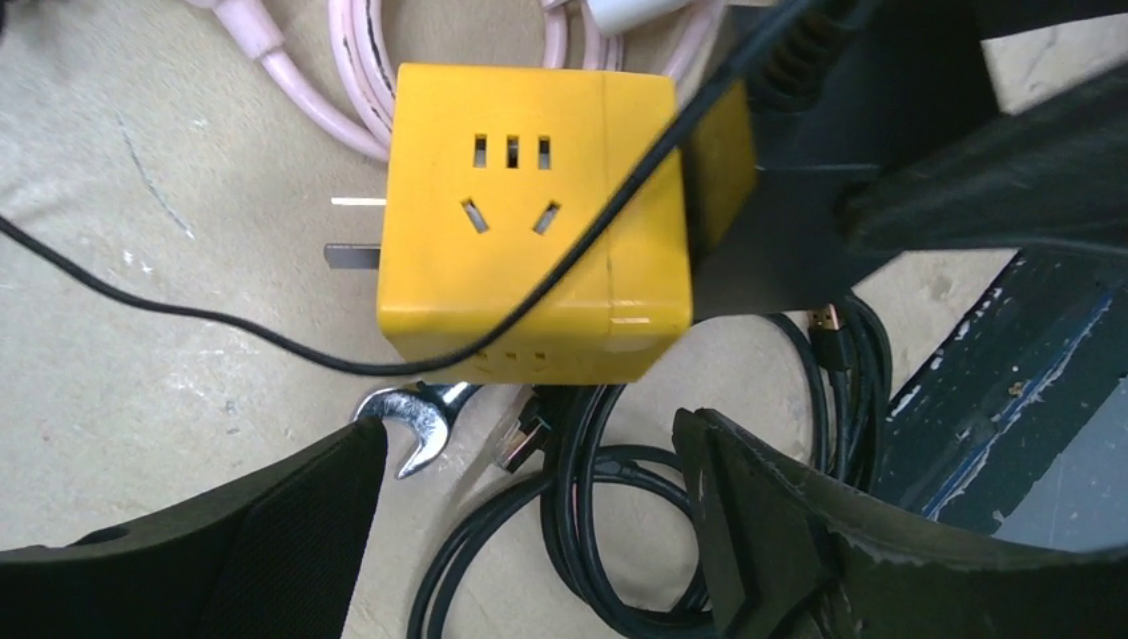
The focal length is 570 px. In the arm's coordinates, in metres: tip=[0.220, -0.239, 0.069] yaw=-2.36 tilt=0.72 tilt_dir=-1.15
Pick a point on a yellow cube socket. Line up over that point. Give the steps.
Yellow cube socket: at (519, 140)
Going straight down, the gripper lands at: (501, 366)
Offset right in the picture ≈ -0.011 m (as if seen from straight overhead; perspective puts the point's pixel right of the landing spot)
Offset up in the picture ≈ 0.066 m
Picture right, in the arm's axes = (cos(yaw), sin(yaw)) = (cos(-2.36), sin(-2.36)) = (-0.710, -0.704)
Picture up, in the arm's axes = (-sin(yaw), cos(yaw)) = (0.704, -0.710)
Move = offset right * picture right + offset up * picture up = -0.011 * (-0.710, -0.704) + 0.066 * (0.704, -0.710) = (0.054, -0.039) m
Goal = tip + move = (0.220, -0.239) + (0.054, -0.039) = (0.274, -0.278) m
Distance to move = sqrt(0.054^2 + (-0.039)^2) = 0.067 m
Lined up before the move (within 0.02 m)? 0.067 >= 0.02, so no
